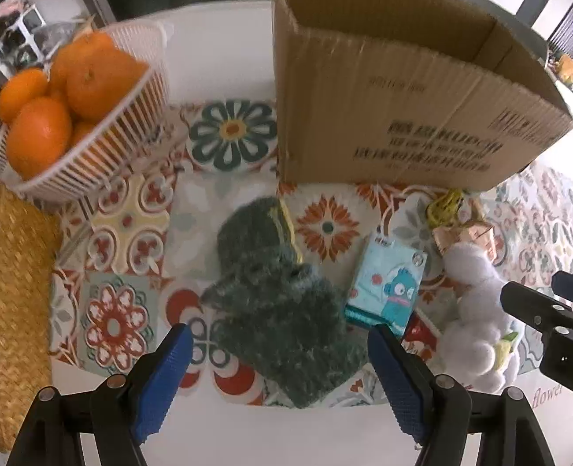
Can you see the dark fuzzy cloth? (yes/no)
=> Yes
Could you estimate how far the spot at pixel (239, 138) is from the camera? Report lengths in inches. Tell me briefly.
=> I'd estimate 9.9 in.
